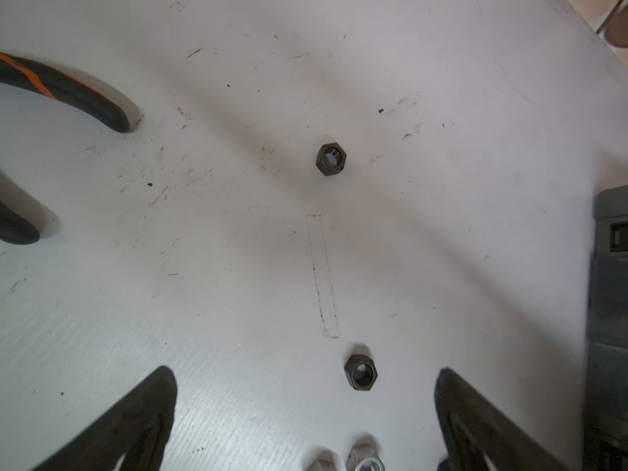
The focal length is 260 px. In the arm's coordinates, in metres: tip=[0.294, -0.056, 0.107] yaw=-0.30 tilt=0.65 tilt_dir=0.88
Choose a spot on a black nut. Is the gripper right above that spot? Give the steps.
Black nut: pixel (360, 370)
Where the gripper would land: (264, 330)
Gap right in the picture: about 0.072 m
Gap up in the picture: about -0.030 m
Picture right, in the arm's axes = (cos(yaw), sin(yaw)) = (cos(-0.30), sin(-0.30)) = (0.955, -0.296)
Picture up, in the arm's axes = (-sin(yaw), cos(yaw)) = (0.296, 0.955)
Move = gap right * picture right + gap up * picture up = 0.072 * (0.955, -0.296) + (-0.030) * (0.296, 0.955) = (0.060, -0.050) m
Target = tip + move = (0.294, -0.056) + (0.060, -0.050) = (0.354, -0.106) m
Length of the move = sqrt(0.060^2 + (-0.050)^2) = 0.078 m
Lined up (within 0.02 m)? 0.078 >= 0.02, so no
